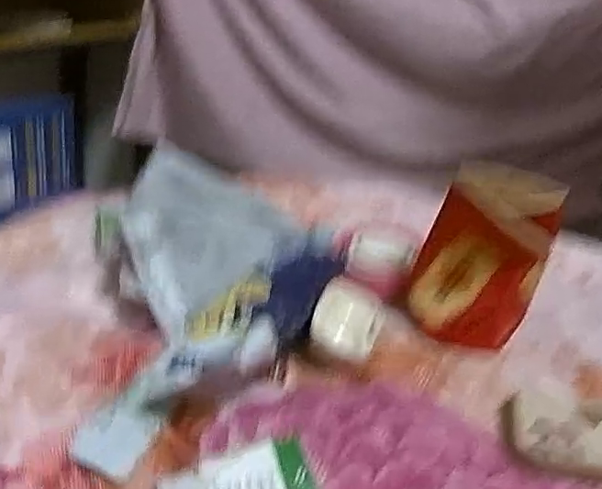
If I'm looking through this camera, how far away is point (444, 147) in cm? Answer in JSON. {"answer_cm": 107.9}
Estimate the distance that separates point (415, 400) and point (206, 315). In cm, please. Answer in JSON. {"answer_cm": 8.6}
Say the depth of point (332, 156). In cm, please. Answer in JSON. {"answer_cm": 116.9}
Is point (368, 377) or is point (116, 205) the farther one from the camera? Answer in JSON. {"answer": "point (116, 205)"}
